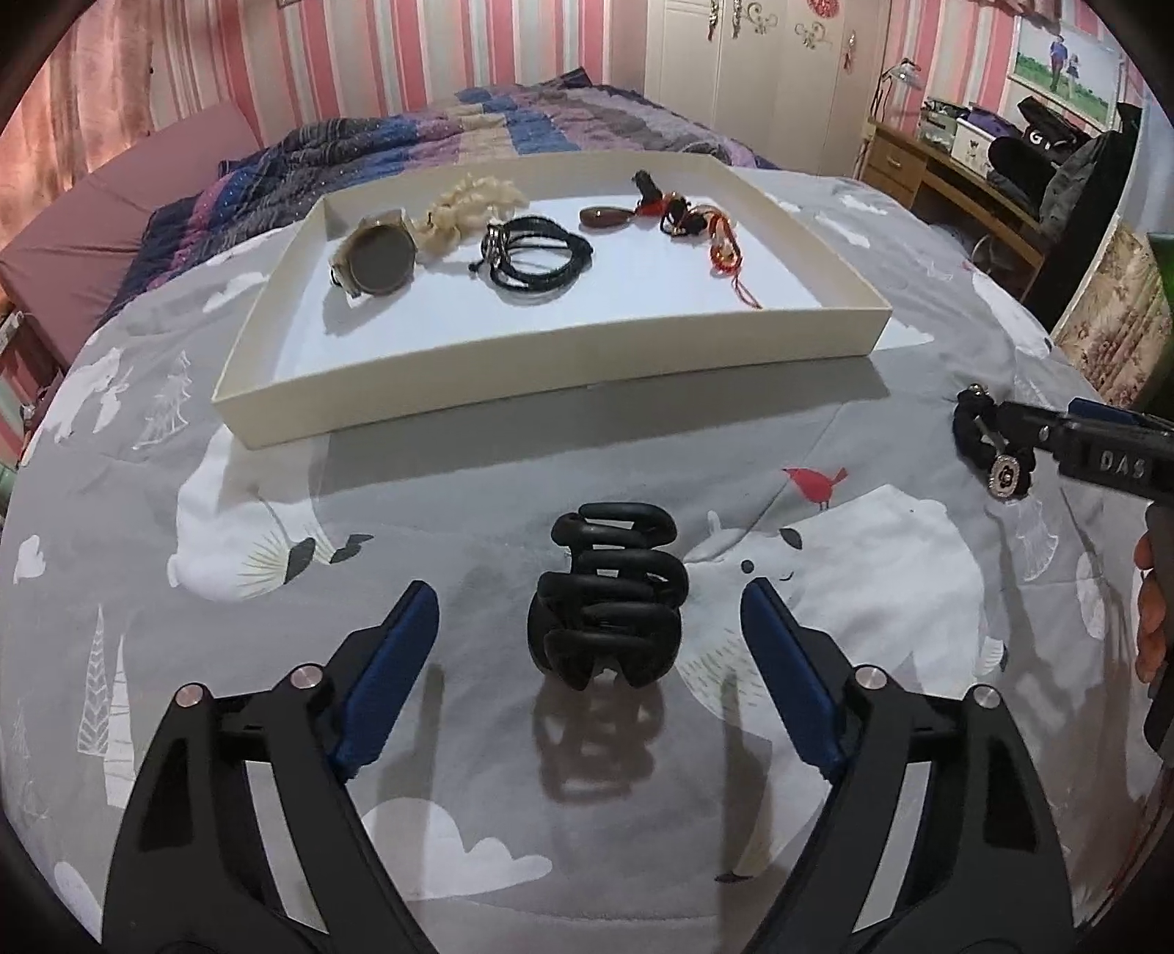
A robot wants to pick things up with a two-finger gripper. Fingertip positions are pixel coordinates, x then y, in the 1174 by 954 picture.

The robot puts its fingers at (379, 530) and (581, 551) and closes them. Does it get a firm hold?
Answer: No

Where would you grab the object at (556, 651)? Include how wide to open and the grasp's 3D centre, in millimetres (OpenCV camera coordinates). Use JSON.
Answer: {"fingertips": [[506, 615], [702, 616]], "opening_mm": 57, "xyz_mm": [5, 43, 124]}

